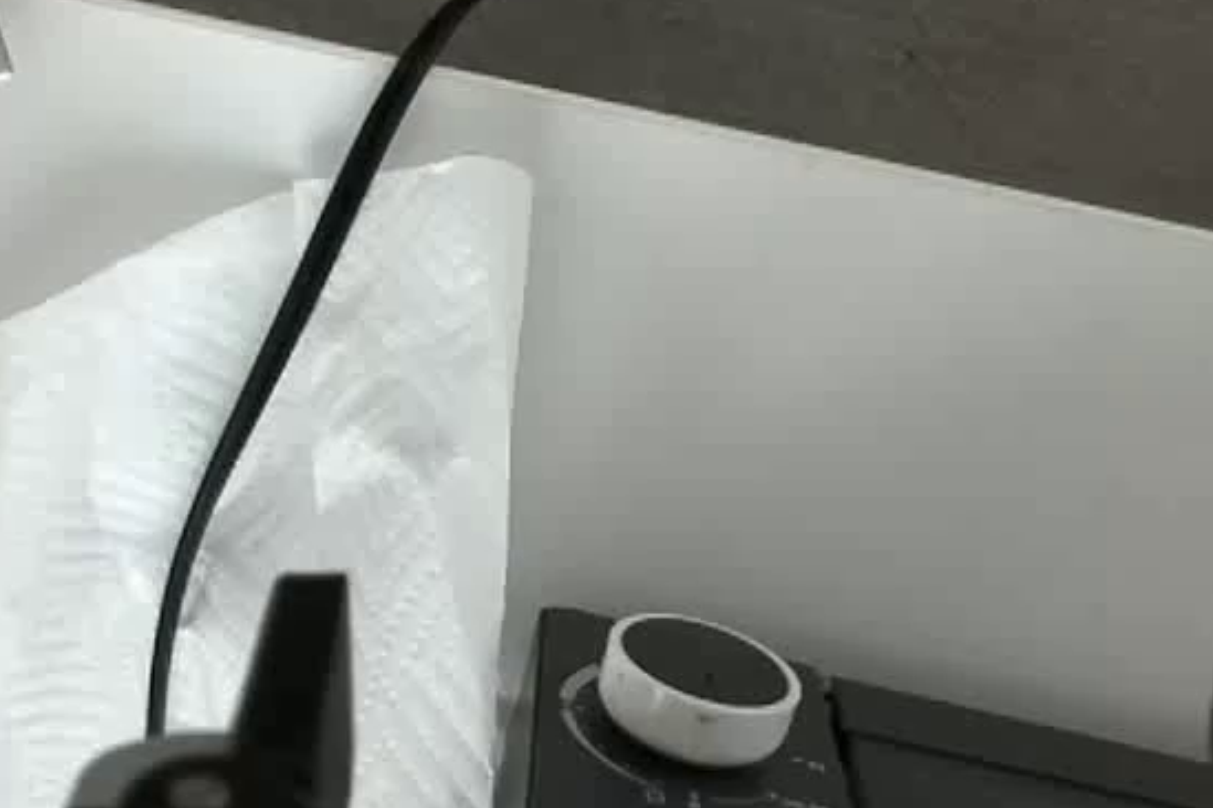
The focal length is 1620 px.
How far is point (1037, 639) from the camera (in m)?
0.420
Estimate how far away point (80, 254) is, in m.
0.397
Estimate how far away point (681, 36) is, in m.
1.137
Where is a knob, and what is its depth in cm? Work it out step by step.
Location: (701, 694)
Edge pixels: (602, 660), (790, 723)
Size in pixels = √((790 − 602)² + (723 − 660)²) = 198 px
Physical size ≈ 4.0 cm
Depth = focal length × physical size / size in pixels = 1620 × 4.0 / 198 = 32.7 cm
